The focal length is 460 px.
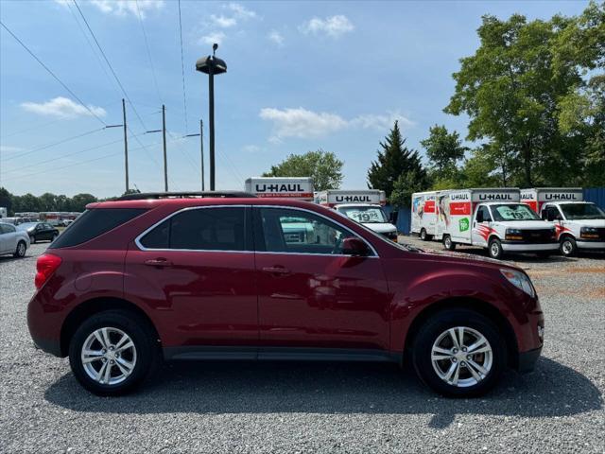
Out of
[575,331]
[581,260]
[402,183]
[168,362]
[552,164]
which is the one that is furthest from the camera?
[402,183]

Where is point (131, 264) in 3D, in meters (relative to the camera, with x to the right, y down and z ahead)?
(-1.53, 0.33, 4.14)

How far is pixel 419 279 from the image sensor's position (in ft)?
13.2

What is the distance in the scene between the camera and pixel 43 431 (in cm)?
351

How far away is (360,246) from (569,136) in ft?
104

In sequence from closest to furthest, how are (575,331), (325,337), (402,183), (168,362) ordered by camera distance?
(325,337) < (168,362) < (575,331) < (402,183)

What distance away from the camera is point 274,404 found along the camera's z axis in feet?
13.0

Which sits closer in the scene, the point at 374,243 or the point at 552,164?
the point at 374,243

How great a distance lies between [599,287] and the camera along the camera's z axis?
10.1 m

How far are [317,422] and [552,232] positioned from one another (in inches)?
543

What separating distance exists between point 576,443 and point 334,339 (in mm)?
1897

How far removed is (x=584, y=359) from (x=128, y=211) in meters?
4.99

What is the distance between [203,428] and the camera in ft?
11.6

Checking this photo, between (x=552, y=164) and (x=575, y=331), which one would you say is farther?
(x=552, y=164)

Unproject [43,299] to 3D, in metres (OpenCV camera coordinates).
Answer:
(-2.33, 0.65, 4.18)

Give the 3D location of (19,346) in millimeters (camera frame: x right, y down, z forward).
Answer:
(-3490, 1474, 5715)

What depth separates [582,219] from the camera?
16.1 m

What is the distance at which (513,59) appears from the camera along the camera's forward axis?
31.1 m

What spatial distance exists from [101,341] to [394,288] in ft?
8.63

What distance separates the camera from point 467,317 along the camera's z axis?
3994 mm

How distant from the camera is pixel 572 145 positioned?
3030cm

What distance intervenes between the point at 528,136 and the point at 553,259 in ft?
60.1

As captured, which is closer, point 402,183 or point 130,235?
point 130,235
